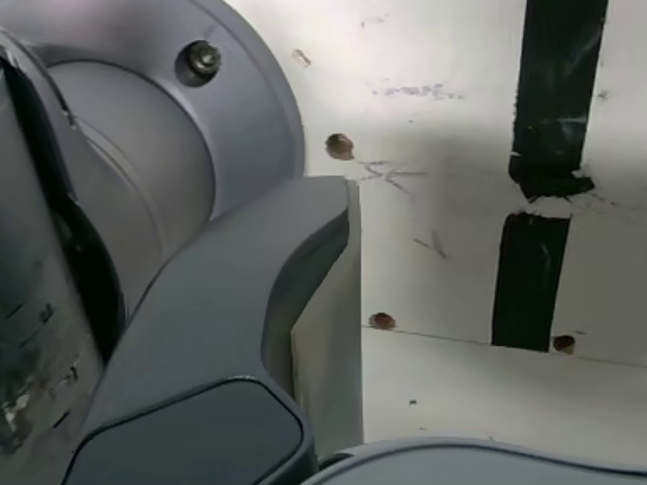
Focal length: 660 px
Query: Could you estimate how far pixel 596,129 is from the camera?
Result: approx. 0.178 m
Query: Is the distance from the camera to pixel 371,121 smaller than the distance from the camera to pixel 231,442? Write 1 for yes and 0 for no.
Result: 0
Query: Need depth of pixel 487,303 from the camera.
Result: approx. 0.220 m
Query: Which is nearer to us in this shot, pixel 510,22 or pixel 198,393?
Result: pixel 198,393
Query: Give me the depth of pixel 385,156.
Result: approx. 0.200 m
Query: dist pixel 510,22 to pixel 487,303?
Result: approx. 0.093 m
